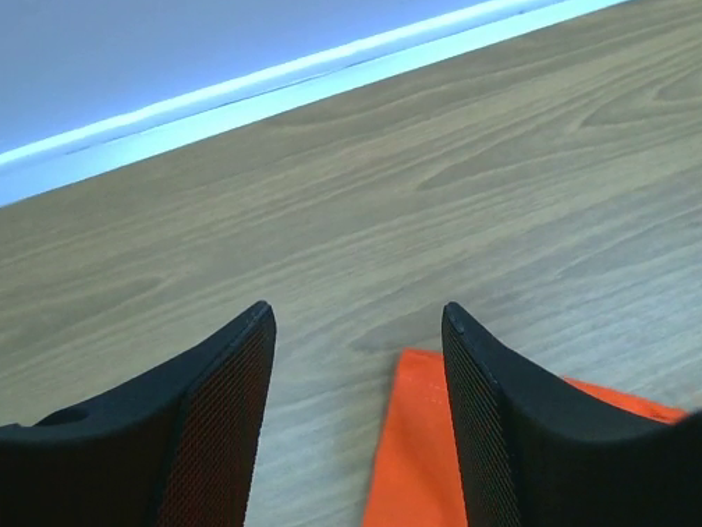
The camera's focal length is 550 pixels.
* **the wrinkled orange cloth at (412, 523) L-R distance from jaws (cm):** 2.2 right
* **the wrinkled orange cloth at (412, 523) distance from viewpoint (cm):** 25.1
